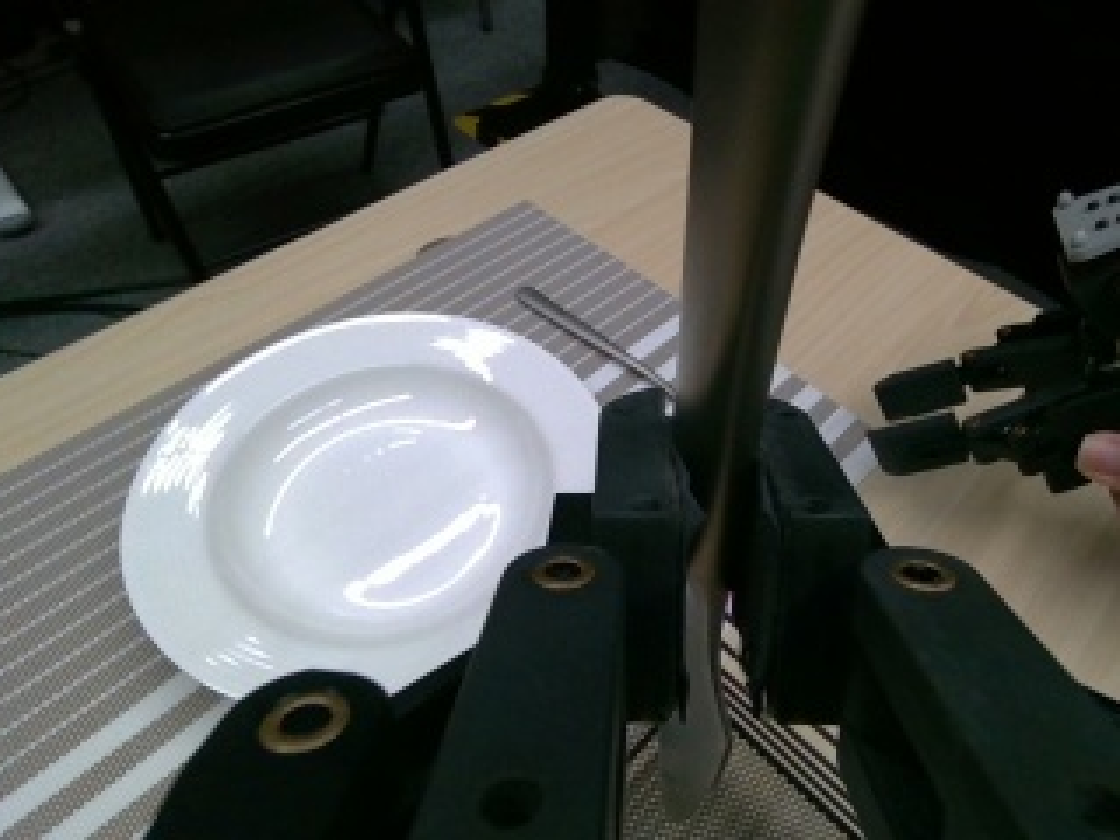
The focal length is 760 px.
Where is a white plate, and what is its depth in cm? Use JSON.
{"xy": [351, 481], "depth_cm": 36.7}
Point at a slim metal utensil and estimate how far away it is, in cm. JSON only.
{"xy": [530, 295], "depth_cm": 46.9}
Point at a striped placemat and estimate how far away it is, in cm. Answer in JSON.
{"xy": [50, 719], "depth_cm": 29.5}
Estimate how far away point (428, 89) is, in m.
1.160
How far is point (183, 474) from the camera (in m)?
0.334
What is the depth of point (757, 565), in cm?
8.6
